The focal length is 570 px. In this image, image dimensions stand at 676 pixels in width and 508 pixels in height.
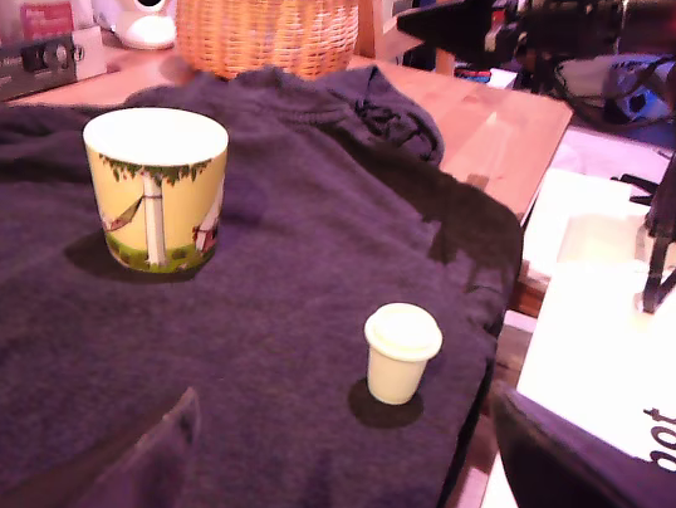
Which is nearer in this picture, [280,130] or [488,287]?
[488,287]

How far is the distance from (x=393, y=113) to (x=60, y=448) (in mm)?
399

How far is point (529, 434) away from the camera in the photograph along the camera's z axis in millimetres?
105

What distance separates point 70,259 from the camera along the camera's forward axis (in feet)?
1.155

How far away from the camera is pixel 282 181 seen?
451mm

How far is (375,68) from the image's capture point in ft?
1.946

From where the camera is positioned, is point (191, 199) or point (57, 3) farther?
point (57, 3)

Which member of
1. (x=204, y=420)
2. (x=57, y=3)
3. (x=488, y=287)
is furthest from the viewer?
(x=57, y=3)

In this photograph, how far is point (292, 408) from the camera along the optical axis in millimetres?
273

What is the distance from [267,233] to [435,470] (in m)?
0.214

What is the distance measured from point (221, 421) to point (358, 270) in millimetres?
151

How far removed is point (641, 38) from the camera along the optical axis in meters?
0.384

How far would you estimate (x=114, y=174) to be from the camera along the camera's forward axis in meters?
0.317

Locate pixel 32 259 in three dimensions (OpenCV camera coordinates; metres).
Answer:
(-0.190, 0.004, 0.349)

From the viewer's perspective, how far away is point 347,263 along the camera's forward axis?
1.266 feet

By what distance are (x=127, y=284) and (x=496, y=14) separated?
30.4 centimetres

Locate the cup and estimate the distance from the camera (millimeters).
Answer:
[155,189], 320 millimeters

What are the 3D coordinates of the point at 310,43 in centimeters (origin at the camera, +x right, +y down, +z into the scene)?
(-3.1, -24.0, 66.1)

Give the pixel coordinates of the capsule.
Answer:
(400, 352)
